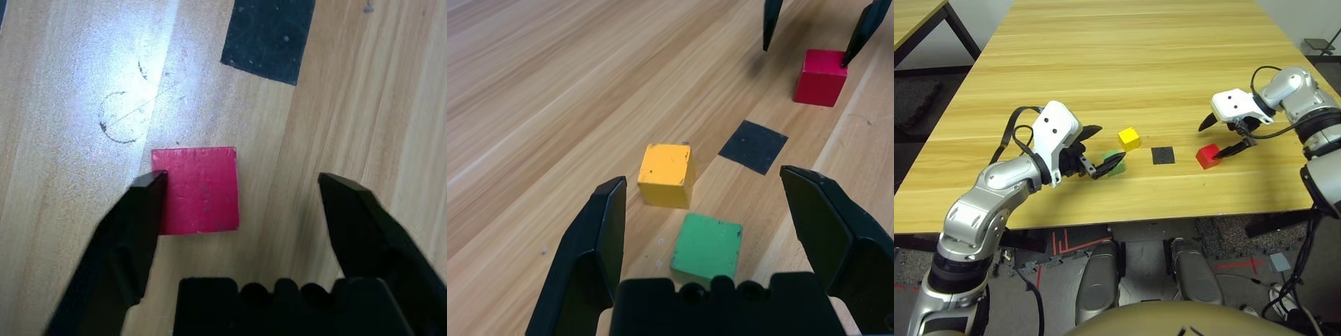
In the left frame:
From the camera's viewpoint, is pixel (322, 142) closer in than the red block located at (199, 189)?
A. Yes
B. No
B
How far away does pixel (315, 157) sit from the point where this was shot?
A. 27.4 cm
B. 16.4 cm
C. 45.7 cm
B
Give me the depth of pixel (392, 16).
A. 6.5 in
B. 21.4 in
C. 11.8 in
A
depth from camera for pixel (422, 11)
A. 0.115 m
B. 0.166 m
B
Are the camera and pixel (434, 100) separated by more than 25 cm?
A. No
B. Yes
A
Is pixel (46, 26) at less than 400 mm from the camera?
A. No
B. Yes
B
